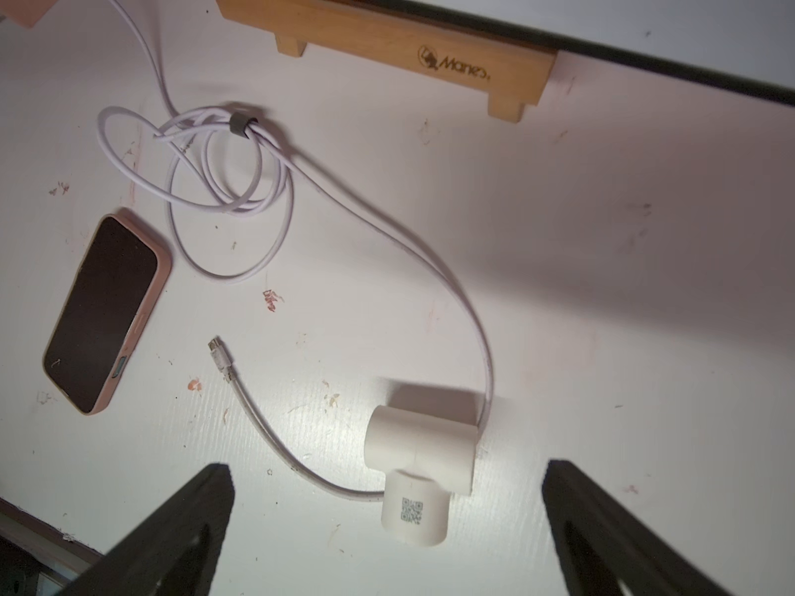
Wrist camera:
Seen from the wrist camera, the small white adapter at <420, 448> is offset from the fingertips by 20 mm to the right.
The forward distance from the fingertips along the tool axis to the small white adapter at <420, 448> is 69 mm.
